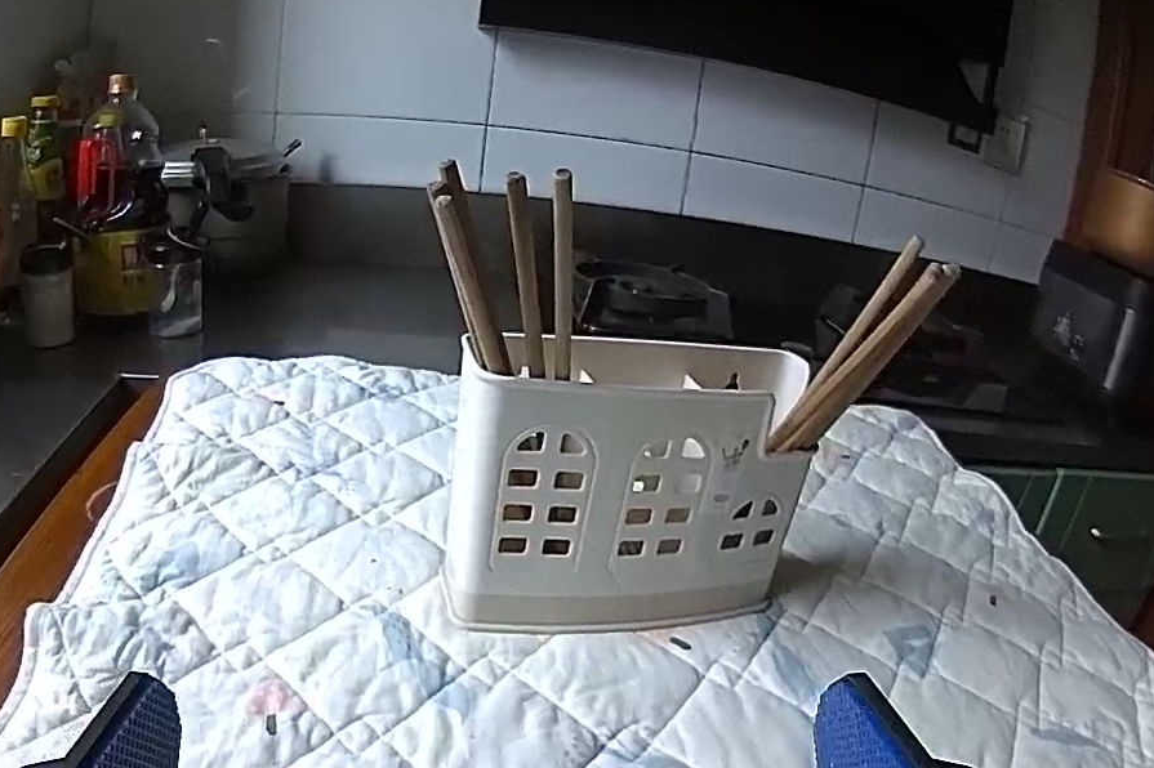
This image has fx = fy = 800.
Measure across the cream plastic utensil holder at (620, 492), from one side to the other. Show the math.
Actual span ≈ 15.3 cm
Edge pixels: (620, 628), (637, 341)
Span in pixels = √((637 − 620)² + (628 − 341)²) = 288 px
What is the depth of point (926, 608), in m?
0.458
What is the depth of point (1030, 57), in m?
1.091
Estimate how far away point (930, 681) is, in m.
0.391
